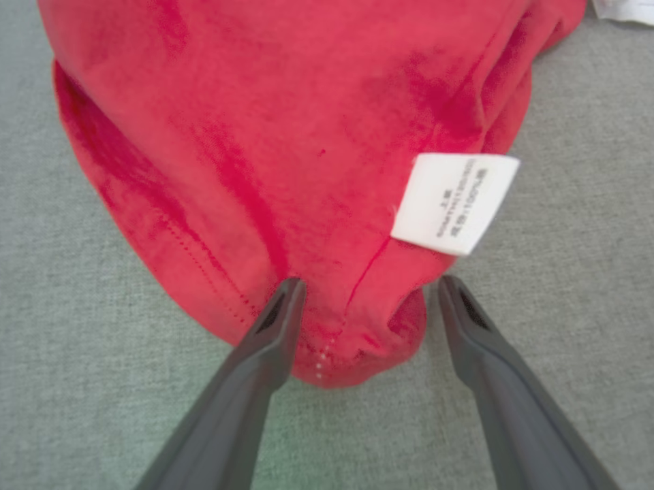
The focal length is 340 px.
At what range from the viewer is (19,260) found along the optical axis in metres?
0.119

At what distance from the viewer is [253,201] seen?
0.113 metres

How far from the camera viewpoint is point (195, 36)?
12.4cm

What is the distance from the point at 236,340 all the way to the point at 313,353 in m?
0.022

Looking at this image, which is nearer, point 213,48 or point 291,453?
point 291,453

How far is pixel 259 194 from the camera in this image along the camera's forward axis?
0.374ft

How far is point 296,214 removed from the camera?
113 millimetres

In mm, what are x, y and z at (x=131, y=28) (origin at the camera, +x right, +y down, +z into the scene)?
(-68, -76, 119)

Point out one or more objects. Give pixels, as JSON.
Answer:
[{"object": "white label", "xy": [453, 203]}]

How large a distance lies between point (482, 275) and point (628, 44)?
0.143 m

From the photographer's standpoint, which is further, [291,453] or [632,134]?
[632,134]

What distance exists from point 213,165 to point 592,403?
0.459 ft

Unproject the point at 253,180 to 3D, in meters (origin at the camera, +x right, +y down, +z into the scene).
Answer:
(-0.024, -0.022, 0.115)

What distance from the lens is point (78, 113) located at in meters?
0.120

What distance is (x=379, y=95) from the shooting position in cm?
11.9

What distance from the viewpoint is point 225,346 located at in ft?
0.325

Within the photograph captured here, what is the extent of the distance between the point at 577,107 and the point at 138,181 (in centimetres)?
16.8
